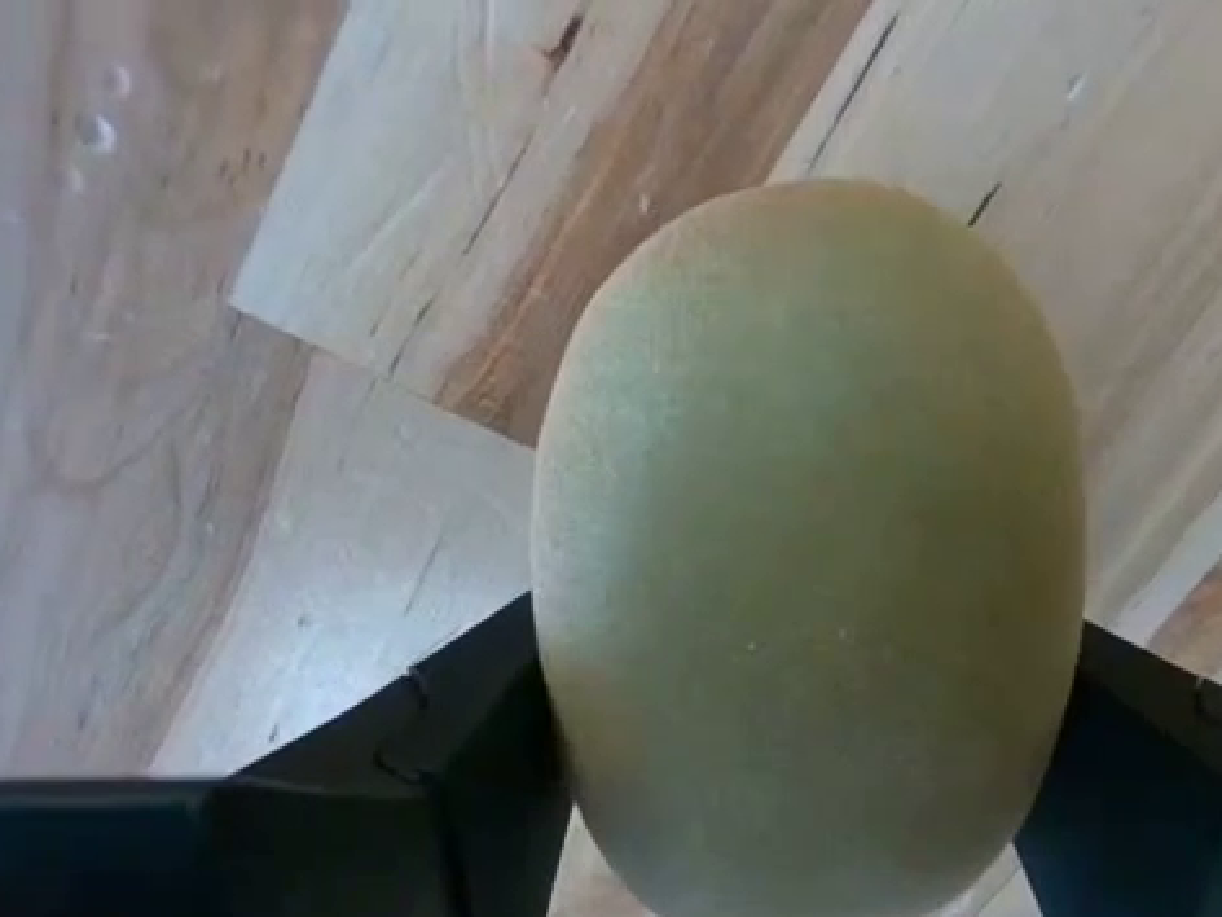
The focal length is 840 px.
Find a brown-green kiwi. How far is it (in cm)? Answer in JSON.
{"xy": [809, 545], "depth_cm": 6.6}
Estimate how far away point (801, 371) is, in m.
0.066
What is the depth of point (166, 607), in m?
0.097
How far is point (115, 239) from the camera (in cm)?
8.1
